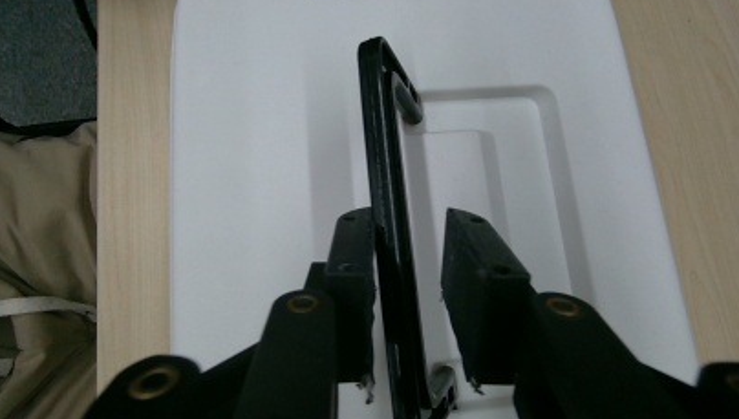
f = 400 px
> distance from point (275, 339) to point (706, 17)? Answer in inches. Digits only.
17.4
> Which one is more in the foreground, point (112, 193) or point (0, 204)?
point (112, 193)
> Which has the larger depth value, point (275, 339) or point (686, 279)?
point (686, 279)
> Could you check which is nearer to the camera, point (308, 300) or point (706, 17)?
point (308, 300)
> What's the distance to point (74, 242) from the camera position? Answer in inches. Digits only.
13.7
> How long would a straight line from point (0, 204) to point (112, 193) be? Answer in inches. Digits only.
5.6
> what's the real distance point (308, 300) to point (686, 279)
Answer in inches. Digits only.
13.0
